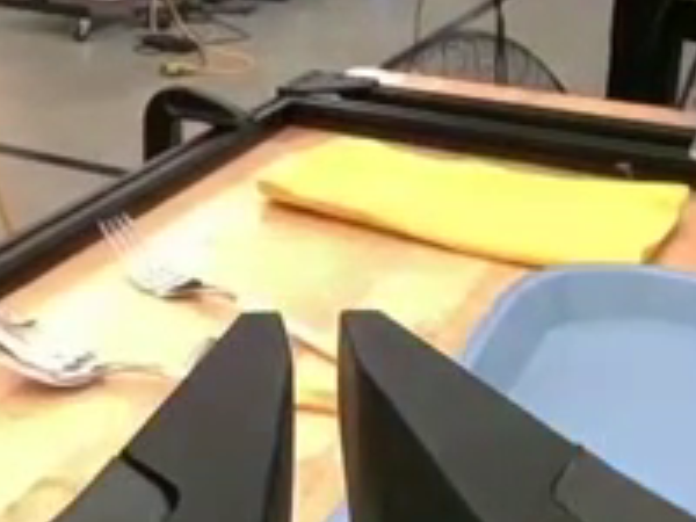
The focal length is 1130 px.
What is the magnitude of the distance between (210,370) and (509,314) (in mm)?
446

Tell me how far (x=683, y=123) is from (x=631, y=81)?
1.168 feet

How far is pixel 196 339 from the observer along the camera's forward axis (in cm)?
53.7

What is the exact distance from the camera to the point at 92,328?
54.2 centimetres

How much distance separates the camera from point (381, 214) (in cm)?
66.8

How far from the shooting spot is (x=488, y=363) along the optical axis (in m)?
0.498

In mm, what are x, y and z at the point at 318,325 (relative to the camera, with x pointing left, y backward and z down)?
(16, -554, 30)

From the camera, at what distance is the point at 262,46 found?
13.691ft

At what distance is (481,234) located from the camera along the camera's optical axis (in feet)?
2.131

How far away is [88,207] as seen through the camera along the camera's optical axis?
0.643 metres

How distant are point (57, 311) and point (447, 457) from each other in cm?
50.1

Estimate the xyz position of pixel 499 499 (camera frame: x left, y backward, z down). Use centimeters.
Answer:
(-0.9, -7.2, 1.4)

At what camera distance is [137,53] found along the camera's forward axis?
4326 mm

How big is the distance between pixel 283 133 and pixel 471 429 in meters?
0.745

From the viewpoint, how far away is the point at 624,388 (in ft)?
1.694

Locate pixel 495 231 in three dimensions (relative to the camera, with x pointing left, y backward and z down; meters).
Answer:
(-0.081, -0.656, -0.018)
